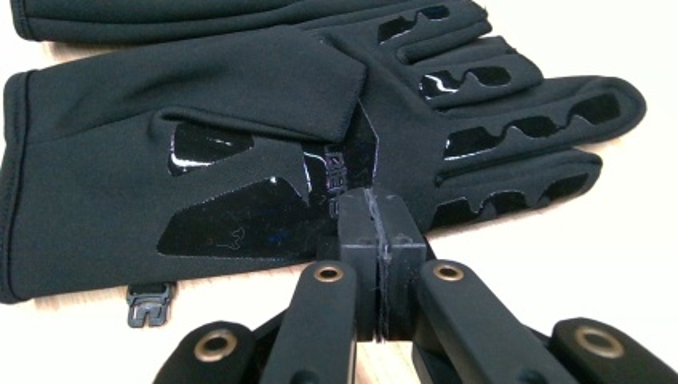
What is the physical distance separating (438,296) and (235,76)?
0.146 meters

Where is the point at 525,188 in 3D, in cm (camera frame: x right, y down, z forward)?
(8.6, -0.2, 16.0)

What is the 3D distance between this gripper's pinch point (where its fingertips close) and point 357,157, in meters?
0.050

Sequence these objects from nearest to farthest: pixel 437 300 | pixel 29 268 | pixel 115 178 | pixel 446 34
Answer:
1. pixel 437 300
2. pixel 29 268
3. pixel 115 178
4. pixel 446 34

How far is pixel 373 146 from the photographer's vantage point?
0.162 m

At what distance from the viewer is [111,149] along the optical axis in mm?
146

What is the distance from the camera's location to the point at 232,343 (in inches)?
2.20

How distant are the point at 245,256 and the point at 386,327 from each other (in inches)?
2.65

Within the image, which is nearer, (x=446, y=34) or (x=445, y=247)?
(x=445, y=247)

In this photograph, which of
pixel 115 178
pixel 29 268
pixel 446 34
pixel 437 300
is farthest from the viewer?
pixel 446 34

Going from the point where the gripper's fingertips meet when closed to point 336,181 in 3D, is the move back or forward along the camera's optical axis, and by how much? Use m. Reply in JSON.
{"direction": "forward", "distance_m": 0.035}

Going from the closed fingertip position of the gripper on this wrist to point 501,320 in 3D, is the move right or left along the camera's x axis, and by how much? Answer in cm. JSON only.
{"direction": "right", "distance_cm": 1.7}

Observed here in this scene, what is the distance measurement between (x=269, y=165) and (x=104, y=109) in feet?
0.267

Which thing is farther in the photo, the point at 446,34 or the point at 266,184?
the point at 446,34

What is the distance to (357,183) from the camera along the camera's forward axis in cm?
15.0

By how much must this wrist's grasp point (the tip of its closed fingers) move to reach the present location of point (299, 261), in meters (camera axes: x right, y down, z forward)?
(-0.023, 0.019, 0.017)

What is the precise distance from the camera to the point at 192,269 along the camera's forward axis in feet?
0.399

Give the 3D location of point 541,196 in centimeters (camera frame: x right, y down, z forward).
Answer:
(9.4, 0.2, 16.1)

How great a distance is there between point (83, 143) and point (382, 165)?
130mm

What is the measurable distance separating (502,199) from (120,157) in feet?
0.547

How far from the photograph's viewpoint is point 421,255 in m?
0.076

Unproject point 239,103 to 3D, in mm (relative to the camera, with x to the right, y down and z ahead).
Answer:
(-47, -41, 163)

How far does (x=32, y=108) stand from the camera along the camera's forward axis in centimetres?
15.6

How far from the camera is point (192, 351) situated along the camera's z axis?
54 mm

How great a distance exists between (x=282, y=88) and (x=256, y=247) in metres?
0.079

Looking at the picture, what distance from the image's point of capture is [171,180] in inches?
5.47
